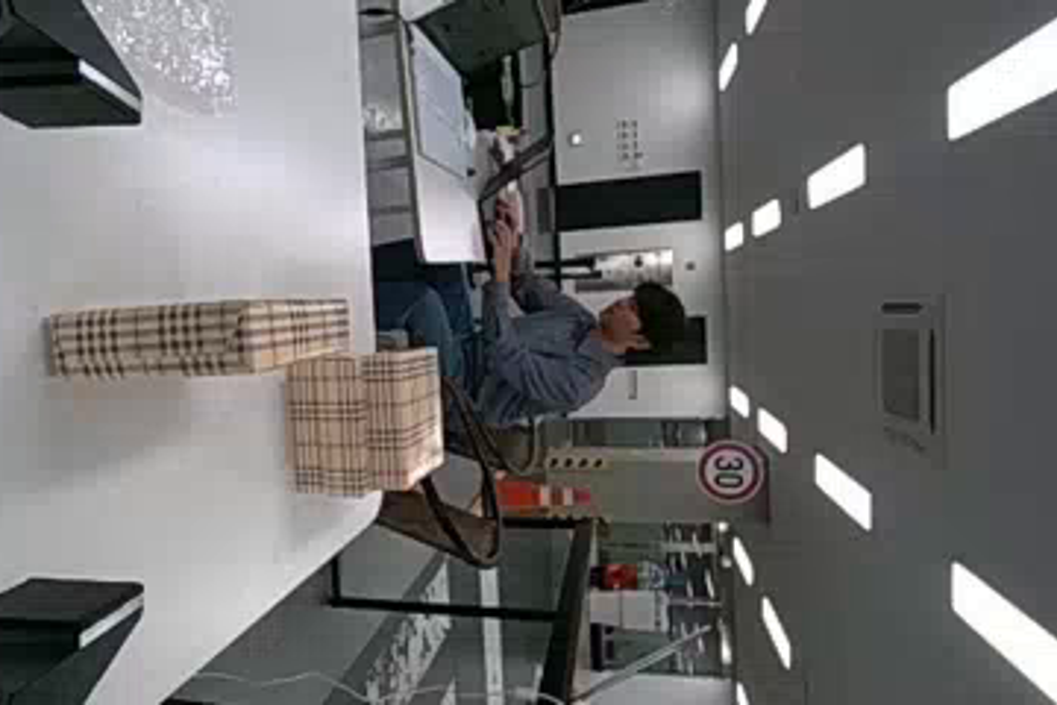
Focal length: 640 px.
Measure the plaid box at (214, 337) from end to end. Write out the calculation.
True size ≈ 13.8 cm
Edge pixels: (51, 342), (348, 334)
Size in pixels = √((348 − 51)² + (342 − 334)²) = 297 px
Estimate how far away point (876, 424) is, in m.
4.040
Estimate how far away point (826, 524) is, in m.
4.957
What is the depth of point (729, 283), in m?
7.563
